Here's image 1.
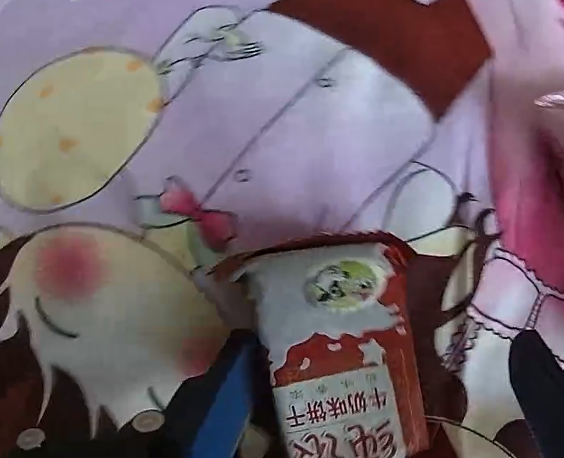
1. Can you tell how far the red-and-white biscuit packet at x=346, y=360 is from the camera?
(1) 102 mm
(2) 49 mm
(1)
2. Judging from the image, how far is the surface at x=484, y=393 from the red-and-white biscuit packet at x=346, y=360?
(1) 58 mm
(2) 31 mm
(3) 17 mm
(1)
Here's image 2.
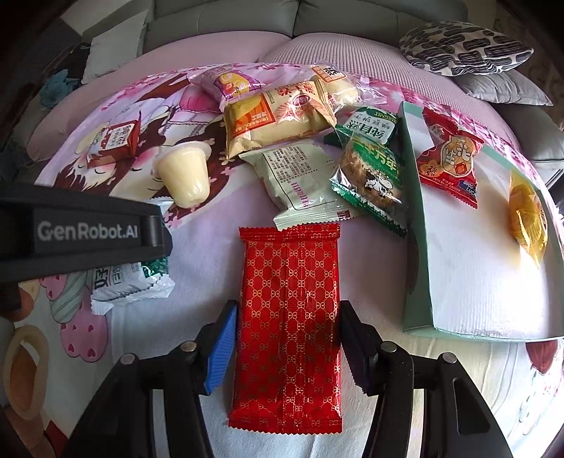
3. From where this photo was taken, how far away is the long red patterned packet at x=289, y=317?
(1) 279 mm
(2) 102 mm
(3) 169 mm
(2)
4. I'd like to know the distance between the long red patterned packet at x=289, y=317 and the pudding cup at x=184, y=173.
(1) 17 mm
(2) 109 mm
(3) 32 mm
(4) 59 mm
(2)
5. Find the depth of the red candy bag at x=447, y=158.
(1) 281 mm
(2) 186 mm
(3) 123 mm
(3)
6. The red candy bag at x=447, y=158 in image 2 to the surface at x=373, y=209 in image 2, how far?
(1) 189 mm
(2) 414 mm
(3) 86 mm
(3)
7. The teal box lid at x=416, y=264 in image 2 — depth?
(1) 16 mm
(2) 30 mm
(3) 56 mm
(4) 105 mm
(4)
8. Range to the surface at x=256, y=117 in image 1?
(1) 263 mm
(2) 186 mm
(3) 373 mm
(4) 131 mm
(4)
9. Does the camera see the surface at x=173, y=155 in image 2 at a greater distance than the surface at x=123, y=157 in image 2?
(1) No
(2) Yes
(1)
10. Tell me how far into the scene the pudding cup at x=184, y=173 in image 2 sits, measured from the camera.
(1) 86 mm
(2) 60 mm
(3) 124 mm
(3)
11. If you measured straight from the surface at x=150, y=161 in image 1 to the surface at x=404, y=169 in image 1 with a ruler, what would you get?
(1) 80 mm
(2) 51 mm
(1)
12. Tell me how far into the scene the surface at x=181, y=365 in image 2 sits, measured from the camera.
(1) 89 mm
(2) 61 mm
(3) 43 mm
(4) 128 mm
(2)
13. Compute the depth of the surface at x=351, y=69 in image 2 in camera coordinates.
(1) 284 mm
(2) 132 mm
(1)
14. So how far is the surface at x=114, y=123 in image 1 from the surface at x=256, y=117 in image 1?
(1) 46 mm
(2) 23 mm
(1)
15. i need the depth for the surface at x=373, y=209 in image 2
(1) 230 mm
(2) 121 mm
(2)
